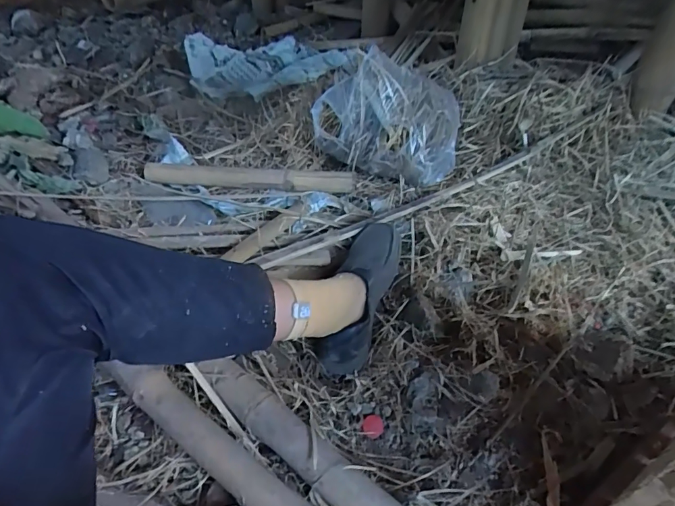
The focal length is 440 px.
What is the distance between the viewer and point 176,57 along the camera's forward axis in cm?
144.4

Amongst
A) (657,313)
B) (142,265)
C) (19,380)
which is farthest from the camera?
(657,313)

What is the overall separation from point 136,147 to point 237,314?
2.351 ft

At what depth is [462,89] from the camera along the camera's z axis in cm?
108.9

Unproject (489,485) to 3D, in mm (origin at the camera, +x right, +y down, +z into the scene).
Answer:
(198, 303, 575)

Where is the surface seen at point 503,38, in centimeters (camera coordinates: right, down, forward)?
(46.0, -59.3, 122.2)

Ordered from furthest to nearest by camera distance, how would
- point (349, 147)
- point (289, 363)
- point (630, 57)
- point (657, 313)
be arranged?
point (630, 57), point (349, 147), point (657, 313), point (289, 363)

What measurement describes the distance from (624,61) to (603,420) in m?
1.11

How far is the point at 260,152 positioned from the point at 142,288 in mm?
631

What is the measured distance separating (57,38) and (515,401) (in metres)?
1.70

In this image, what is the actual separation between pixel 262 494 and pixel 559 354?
45.7 centimetres

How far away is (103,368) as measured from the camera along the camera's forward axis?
601mm

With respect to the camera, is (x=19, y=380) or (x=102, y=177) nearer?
(x=19, y=380)

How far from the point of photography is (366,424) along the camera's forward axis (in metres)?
0.63

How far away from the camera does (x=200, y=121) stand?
1183mm

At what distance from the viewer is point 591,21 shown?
1.38 m

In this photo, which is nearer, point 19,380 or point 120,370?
point 19,380

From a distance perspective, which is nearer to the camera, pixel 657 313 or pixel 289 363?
pixel 289 363

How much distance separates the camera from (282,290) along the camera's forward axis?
1.940 feet

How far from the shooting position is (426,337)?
69.5 centimetres

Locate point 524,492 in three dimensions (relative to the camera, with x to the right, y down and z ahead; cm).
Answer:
(23.4, 30.0, 55.3)

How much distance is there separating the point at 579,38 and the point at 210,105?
118.0 centimetres

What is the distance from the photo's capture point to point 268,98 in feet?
3.76
